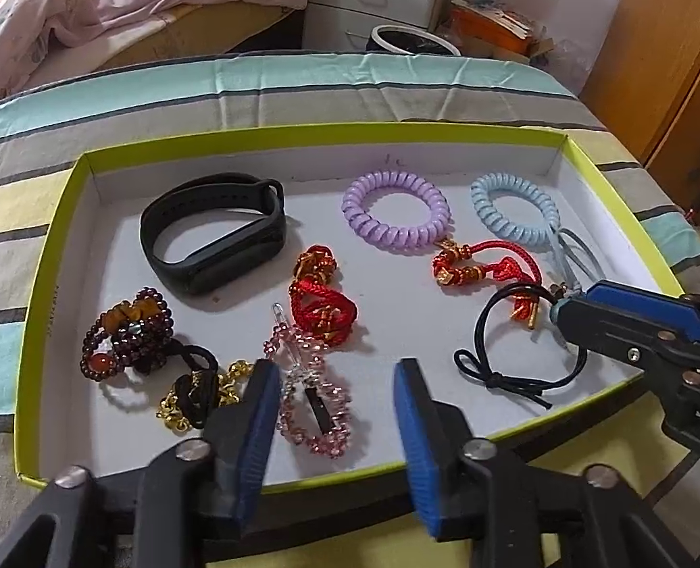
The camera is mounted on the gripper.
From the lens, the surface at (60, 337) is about 0.13 metres away.
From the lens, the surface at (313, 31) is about 1.11 metres away.
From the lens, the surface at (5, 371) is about 0.12 metres away.
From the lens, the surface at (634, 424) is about 0.15 metres away.
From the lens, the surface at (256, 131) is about 0.18 metres away.
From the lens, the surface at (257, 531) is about 0.11 metres away.
